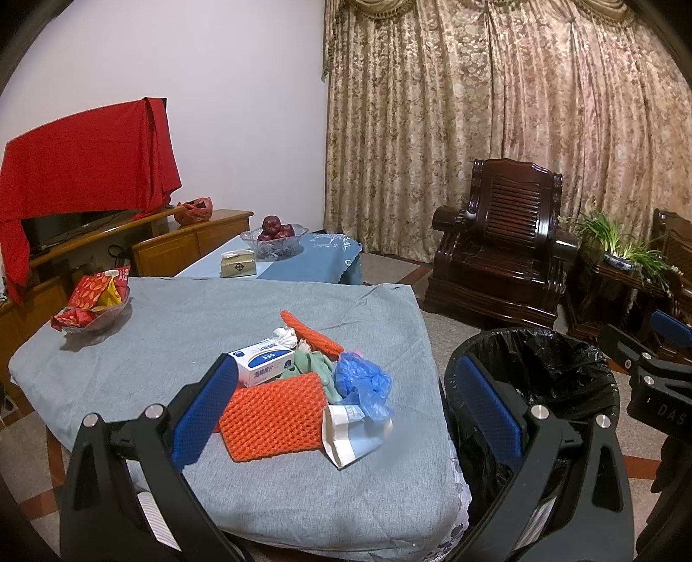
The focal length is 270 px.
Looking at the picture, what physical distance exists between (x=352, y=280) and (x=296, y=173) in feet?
5.098

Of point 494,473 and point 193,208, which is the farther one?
point 193,208

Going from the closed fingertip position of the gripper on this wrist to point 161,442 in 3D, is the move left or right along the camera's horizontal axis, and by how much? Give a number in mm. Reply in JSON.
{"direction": "left", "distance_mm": 54}

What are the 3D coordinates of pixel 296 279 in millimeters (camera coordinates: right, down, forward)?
(-155, -14, 800)

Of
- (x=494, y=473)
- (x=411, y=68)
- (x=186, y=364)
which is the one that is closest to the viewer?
(x=494, y=473)

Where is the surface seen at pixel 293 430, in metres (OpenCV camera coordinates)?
(-0.067, 0.181, 0.289)

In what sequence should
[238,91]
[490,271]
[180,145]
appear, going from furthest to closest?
[238,91] > [180,145] > [490,271]

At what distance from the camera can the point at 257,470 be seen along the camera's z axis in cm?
25.5

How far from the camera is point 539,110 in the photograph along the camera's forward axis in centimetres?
129.0

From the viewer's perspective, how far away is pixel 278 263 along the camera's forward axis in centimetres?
92.2

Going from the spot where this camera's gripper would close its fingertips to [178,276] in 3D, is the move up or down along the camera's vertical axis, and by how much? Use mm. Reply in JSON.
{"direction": "up", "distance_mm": 65}

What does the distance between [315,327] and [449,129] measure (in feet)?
6.857

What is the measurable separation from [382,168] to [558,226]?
162.4 centimetres

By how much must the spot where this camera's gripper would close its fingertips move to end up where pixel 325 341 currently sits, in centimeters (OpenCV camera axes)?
(-3.7, 6.1, 30.5)

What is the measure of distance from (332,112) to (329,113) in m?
0.046

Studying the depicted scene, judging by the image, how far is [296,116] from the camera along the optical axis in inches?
85.11

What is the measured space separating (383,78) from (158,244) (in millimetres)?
2351

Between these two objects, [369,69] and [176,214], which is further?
[369,69]

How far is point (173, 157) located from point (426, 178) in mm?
1966

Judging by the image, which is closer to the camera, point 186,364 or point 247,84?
point 186,364

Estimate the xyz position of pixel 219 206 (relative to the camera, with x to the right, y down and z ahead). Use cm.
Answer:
(-99.4, -59.8, 182.9)

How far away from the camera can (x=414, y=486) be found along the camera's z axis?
9.16 inches

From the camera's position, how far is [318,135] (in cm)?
246.2

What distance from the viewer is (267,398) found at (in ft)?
0.992

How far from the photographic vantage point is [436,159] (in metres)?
2.022

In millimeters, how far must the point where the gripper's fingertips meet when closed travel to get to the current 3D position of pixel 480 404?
69

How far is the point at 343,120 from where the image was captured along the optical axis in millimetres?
2373
